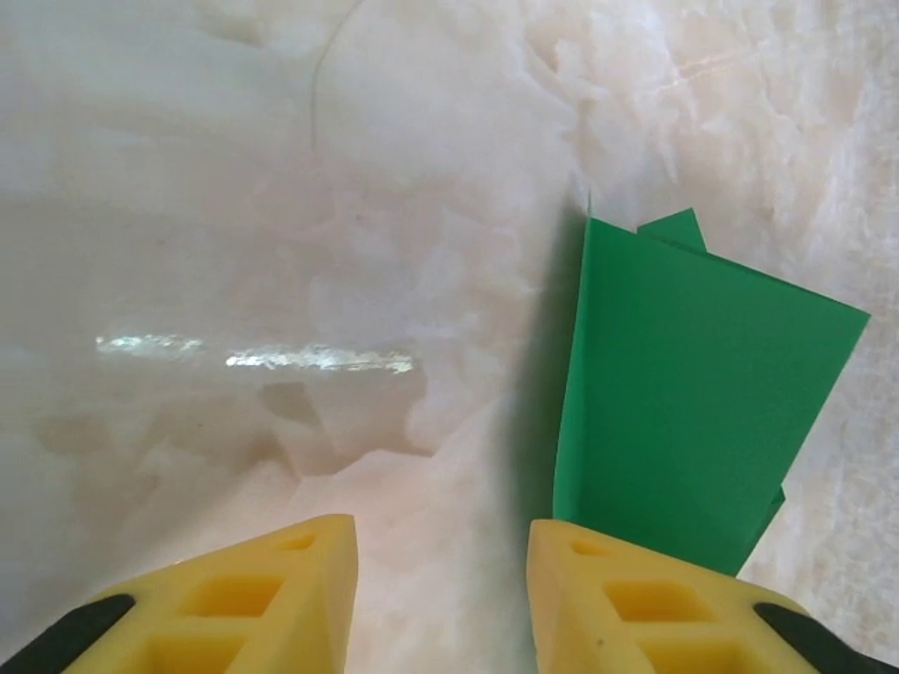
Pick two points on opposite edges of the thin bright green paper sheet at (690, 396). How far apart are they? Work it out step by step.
True size ≈ 6.3 cm
Edge pixels: (574, 341), (798, 447)
Size in pixels = √((798 - 574)² + (447 - 341)²) = 248 px
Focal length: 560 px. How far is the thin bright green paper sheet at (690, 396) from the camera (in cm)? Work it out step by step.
Distance = focal length × true size / size in pixels = 560 × 6.3 / 248 = 14.2 cm
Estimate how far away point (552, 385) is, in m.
0.16
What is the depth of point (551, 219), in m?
0.15
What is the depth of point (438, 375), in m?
0.13
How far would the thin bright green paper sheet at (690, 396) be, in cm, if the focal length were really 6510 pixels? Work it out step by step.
Distance = focal length × true size / size in pixels = 6510 × 6.3 / 248 = 165.4 cm
